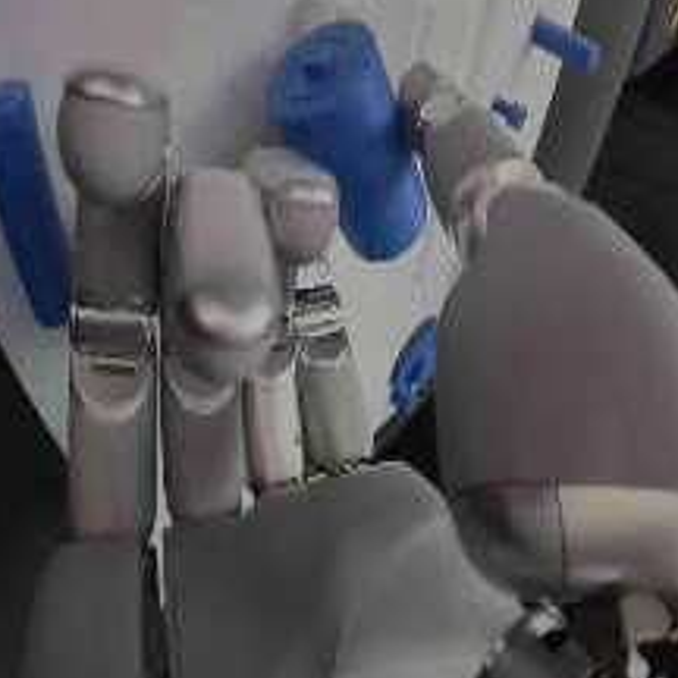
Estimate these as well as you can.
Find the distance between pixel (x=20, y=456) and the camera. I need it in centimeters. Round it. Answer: 14 centimeters
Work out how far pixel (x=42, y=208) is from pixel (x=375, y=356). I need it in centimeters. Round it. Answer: 24 centimeters
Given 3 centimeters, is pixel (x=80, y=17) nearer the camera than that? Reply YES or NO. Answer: NO
